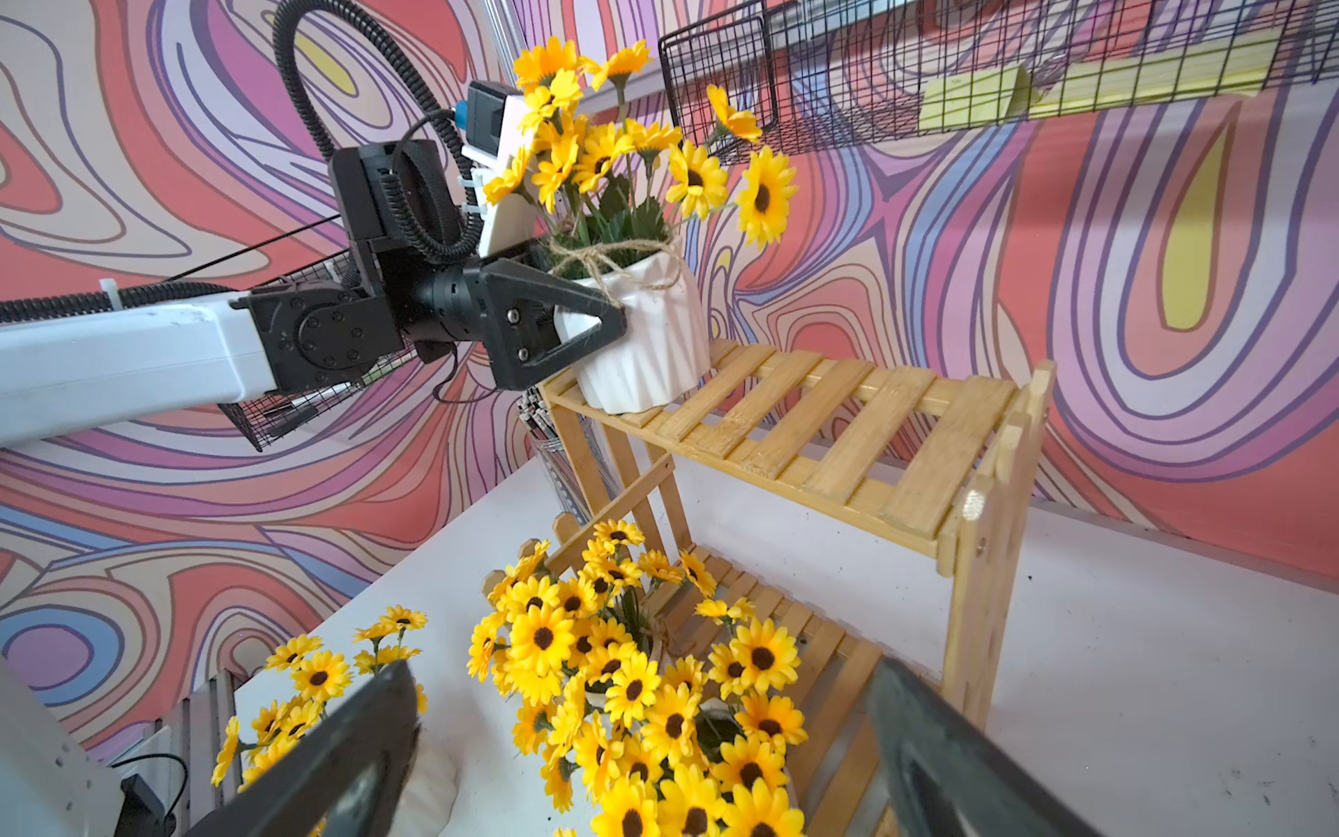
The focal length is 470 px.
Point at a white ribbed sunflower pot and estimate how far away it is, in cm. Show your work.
Position in the image: (644, 370)
Opposite edges: (619, 272), (658, 405)
Size in pixels = √((658 − 619)² + (405 − 272)²) = 139 px
True size ≈ 7.9 cm
Depth = focal length × true size ÷ size in pixels = 470 × 7.9 ÷ 139 = 26.7 cm
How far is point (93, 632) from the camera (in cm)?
52.7
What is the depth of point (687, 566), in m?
0.356
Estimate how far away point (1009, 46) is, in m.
0.370
